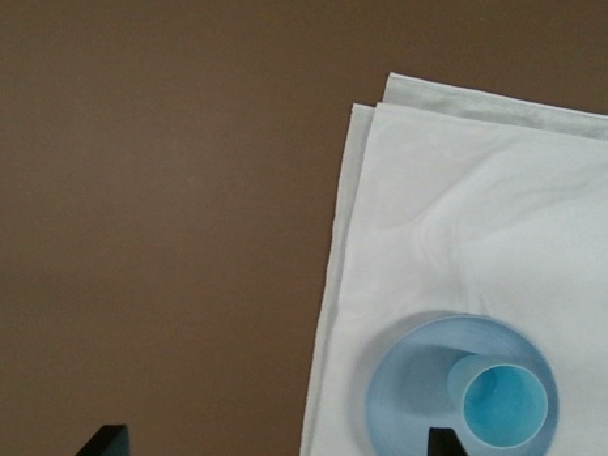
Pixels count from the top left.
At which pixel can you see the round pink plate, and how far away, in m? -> not in frame
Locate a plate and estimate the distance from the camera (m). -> x=408, y=404, 0.51 m
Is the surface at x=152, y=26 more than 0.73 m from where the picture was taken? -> no
